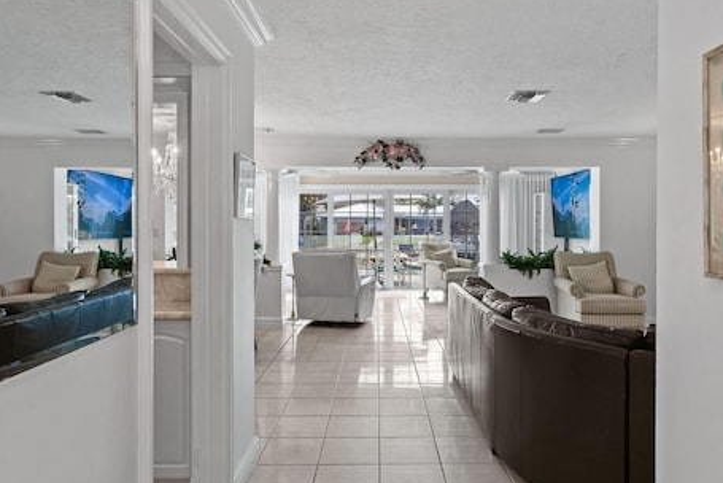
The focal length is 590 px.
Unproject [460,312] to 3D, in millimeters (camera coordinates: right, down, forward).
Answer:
(771, 548, 4557)

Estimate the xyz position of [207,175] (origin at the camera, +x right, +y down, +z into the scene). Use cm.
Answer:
(-69, -30, 268)

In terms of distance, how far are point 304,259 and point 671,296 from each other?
18.9 ft

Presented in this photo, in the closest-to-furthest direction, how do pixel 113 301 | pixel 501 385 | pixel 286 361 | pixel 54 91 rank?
pixel 54 91 → pixel 113 301 → pixel 501 385 → pixel 286 361

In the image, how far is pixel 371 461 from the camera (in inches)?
132

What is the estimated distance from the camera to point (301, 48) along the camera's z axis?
3740mm

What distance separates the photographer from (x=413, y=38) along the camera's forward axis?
349 centimetres

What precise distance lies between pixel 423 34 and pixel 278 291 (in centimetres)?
465

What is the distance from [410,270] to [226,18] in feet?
28.8

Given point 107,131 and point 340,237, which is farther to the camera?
point 340,237

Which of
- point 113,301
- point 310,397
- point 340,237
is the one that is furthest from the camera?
point 340,237

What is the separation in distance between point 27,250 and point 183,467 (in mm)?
2022

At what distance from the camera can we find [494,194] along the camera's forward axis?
8009mm

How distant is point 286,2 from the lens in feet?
9.63

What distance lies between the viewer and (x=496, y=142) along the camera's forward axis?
307 inches

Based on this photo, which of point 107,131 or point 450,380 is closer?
point 107,131

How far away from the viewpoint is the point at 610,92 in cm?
493

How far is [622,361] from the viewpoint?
7.77 feet

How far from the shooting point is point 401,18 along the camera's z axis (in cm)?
314

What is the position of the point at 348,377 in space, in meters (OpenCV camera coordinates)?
(-0.10, 1.17, 5.14)

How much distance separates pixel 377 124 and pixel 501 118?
4.57 feet

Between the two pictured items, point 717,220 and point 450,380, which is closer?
point 717,220

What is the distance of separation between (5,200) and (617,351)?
219 cm
